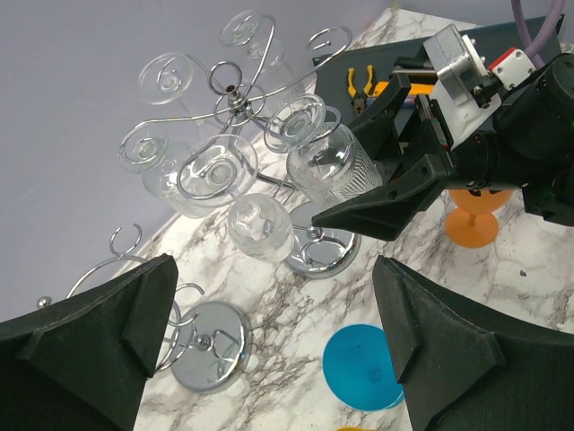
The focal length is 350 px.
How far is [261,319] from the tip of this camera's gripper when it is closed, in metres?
0.459

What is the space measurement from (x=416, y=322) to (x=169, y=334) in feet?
1.972

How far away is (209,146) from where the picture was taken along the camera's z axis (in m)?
0.315

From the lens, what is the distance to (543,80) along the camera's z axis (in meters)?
0.260

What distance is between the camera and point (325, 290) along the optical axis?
571 millimetres

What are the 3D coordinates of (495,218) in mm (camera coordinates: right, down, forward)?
(316, -2, 536)

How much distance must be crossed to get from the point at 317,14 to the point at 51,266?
2.414 ft

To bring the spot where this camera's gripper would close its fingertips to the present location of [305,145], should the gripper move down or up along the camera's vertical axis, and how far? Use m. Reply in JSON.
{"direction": "up", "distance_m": 0.079}

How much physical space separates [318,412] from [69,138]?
563mm

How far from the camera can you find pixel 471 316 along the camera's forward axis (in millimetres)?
84

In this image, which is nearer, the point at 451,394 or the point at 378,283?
the point at 451,394

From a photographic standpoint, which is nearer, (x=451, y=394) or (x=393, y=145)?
(x=451, y=394)

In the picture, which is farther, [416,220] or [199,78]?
[199,78]

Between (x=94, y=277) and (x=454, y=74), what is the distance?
0.734 m

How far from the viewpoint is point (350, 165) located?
0.959 ft

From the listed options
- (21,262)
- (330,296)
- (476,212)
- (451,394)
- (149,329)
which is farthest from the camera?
(21,262)

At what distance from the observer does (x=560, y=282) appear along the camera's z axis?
1.545 ft

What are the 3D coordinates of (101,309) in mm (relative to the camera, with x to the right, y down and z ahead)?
(-50, 24, 93)

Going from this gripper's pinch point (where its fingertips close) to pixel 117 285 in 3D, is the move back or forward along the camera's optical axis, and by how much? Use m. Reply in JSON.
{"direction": "back", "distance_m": 0.043}

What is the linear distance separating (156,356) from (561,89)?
305 mm

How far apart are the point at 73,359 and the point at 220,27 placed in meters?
0.667

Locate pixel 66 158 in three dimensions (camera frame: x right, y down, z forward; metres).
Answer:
(-0.363, -0.100, 0.567)

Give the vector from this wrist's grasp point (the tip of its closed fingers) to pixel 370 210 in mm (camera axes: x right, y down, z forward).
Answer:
(77, -27, 158)

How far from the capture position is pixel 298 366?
527 mm

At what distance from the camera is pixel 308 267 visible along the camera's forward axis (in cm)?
58.9

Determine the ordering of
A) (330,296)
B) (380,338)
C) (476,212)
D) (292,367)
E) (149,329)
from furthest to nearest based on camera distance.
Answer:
(330,296)
(292,367)
(476,212)
(380,338)
(149,329)

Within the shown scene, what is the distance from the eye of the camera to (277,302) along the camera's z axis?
58.8 centimetres
